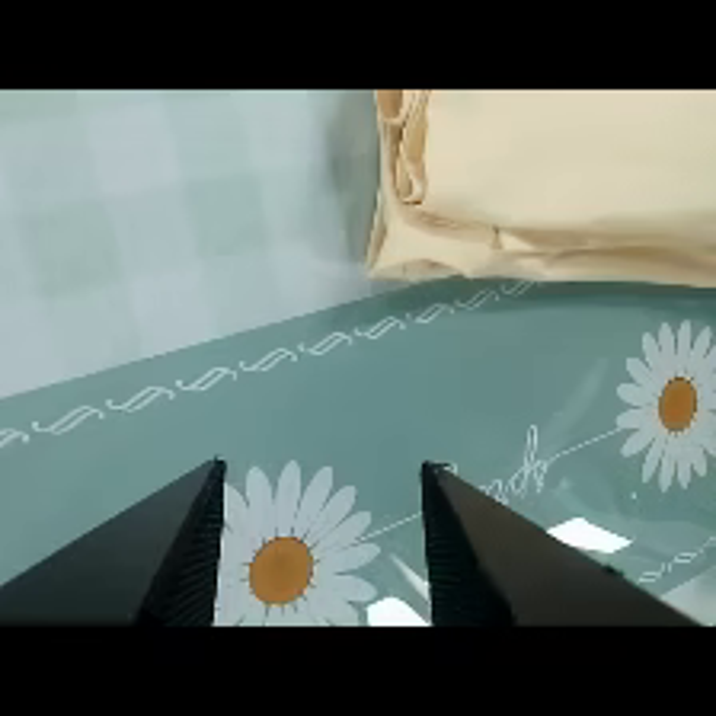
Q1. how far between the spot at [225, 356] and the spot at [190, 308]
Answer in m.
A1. Approximately 0.030 meters.

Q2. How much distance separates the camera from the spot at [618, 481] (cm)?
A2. Approximately 51.4 centimeters.

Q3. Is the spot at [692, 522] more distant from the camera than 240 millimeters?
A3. Yes.

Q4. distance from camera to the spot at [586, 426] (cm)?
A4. Approximately 49.9 centimeters.

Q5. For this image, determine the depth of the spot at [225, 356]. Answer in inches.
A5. Approximately 15.3 inches.

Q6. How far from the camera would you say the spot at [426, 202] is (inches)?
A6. Approximately 15.3 inches.

